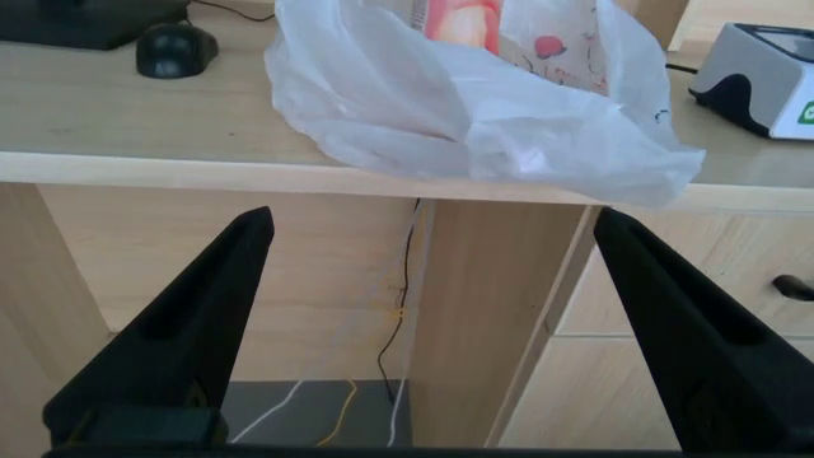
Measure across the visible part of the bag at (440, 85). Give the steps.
Physical size ≈ 27.0 cm
Endpoints: (266, 69), (669, 106)
Apparent size = √((669 - 266)² + (106 - 69)²) = 405 px
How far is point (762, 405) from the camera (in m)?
0.068
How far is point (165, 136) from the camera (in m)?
0.254
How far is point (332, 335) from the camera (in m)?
1.030
